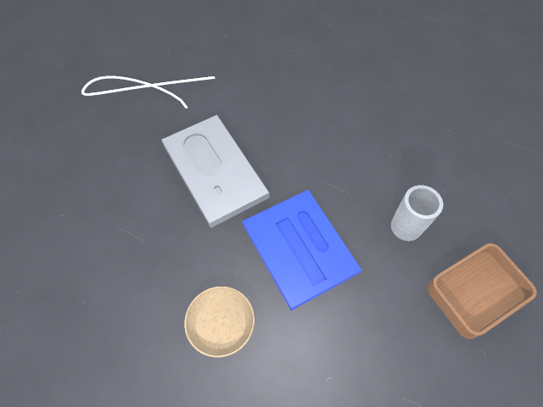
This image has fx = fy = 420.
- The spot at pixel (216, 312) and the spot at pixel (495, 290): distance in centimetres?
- 30.8 cm
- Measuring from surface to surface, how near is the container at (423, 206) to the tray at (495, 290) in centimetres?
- 4.7 cm
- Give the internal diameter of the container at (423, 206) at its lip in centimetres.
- 3.3 cm
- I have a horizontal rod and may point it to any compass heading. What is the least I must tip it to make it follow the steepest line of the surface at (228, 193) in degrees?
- 0°
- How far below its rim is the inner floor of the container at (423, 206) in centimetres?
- 5.9 cm
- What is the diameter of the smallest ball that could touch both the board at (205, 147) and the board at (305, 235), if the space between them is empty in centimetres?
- 1.5 cm
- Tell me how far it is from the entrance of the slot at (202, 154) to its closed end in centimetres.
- 0.4 cm
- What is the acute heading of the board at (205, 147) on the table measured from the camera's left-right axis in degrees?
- 60°
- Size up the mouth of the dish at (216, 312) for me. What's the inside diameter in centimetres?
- 6.9 cm
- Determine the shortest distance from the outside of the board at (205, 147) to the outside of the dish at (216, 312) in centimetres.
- 7.8 cm
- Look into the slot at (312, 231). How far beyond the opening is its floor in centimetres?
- 0.5 cm
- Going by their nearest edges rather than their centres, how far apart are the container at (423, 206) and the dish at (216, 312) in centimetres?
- 18.9 cm
